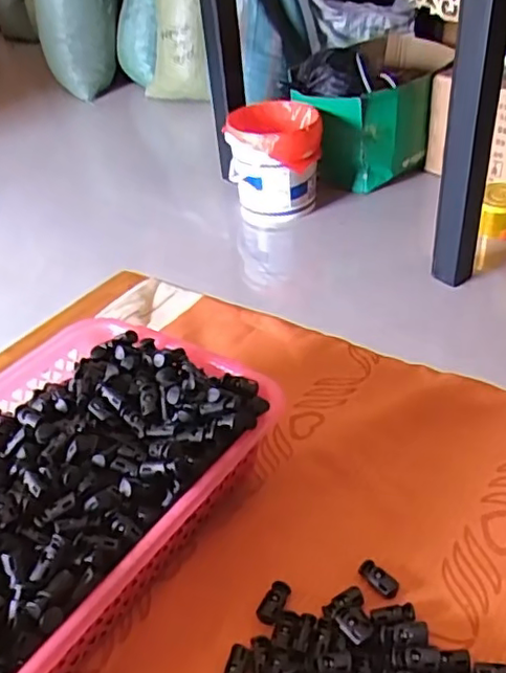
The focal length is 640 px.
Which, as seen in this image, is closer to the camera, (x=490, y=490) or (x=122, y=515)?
(x=122, y=515)

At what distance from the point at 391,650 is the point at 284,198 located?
1587mm

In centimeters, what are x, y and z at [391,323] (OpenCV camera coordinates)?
(37.3, -3.3, 172.0)

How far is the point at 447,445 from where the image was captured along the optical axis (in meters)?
0.507

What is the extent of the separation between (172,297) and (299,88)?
1305 millimetres

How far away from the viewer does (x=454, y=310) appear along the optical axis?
1692mm

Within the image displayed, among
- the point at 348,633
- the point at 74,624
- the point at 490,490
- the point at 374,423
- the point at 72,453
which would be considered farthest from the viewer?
the point at 374,423

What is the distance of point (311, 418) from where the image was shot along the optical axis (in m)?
0.551

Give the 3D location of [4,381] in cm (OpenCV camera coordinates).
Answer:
(-19.7, 3.6, 51.5)

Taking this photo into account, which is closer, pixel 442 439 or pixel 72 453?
pixel 72 453

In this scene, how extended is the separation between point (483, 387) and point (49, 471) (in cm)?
36.1

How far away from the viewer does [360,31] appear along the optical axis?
220.1 centimetres

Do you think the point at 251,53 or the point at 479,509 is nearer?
the point at 479,509

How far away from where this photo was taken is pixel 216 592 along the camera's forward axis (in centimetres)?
41.5

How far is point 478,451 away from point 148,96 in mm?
2547

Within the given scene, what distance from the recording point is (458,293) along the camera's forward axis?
1648 millimetres

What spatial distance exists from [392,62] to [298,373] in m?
2.002

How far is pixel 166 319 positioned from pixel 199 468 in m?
0.313

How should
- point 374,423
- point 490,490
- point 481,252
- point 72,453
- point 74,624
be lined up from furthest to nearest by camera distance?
point 481,252
point 374,423
point 490,490
point 72,453
point 74,624

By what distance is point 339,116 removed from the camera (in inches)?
73.71

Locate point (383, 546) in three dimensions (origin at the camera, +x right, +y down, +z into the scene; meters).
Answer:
(0.091, 0.146, 0.436)

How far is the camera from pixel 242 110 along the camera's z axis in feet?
5.853

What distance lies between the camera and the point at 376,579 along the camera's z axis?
41.0 centimetres
